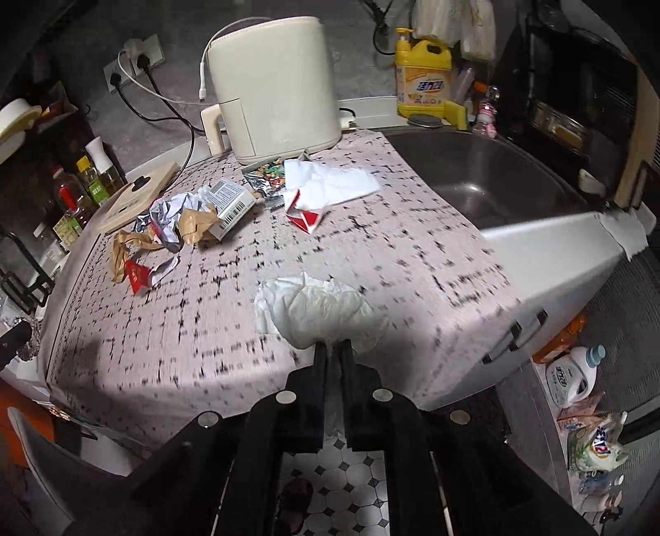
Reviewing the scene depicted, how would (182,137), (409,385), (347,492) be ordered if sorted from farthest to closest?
(347,492)
(182,137)
(409,385)

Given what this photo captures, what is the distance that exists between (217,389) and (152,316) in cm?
12.2

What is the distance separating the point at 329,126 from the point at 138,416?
53.0 centimetres

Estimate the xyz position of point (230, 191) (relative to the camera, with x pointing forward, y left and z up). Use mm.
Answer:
(272, 117, 108)

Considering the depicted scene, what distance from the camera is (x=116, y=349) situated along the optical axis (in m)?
0.204

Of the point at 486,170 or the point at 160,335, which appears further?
the point at 486,170

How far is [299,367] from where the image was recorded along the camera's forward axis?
7.05 inches

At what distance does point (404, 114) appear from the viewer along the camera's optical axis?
0.507 metres

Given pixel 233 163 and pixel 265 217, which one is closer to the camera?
pixel 265 217

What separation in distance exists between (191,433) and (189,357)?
16.5 cm

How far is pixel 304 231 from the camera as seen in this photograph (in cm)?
27.2

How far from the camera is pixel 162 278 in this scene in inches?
10.30

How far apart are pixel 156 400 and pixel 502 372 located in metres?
0.843

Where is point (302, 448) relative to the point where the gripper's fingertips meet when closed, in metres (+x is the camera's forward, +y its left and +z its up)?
(-0.070, 0.009, -0.009)

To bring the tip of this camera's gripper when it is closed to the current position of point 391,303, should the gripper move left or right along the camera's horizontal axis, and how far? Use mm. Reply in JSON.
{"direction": "right", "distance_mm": 48}

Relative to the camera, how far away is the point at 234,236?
0.288 m

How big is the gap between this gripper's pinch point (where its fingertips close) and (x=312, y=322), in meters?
0.019

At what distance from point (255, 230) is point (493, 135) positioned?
44.1cm

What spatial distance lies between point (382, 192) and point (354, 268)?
0.410ft

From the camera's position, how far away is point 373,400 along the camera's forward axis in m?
0.071

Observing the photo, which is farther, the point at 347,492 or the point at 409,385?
the point at 347,492

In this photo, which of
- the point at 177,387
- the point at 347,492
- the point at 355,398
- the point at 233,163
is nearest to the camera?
the point at 355,398

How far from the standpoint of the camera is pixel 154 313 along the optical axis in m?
0.228

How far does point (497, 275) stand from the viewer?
19.8 centimetres

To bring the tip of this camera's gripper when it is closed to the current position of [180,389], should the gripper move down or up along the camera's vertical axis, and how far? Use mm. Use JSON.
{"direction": "down", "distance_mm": 56}

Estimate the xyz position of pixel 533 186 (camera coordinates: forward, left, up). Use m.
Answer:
(0.361, -0.411, 0.193)

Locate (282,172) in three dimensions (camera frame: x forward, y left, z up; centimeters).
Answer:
(32.7, 6.5, 15.3)
